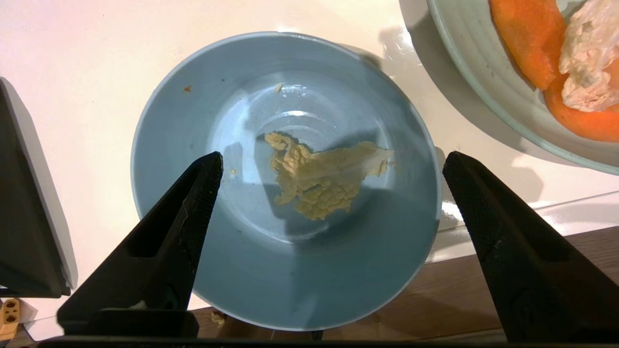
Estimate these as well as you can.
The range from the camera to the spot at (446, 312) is 655 mm.
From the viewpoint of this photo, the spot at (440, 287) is 641 mm away.
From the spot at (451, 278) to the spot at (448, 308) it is 75 mm.
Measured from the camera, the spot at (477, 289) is 628 mm away.
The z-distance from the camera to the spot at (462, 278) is 627 mm.
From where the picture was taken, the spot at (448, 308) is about 652 mm away.
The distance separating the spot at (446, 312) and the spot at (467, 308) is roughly 44 mm.
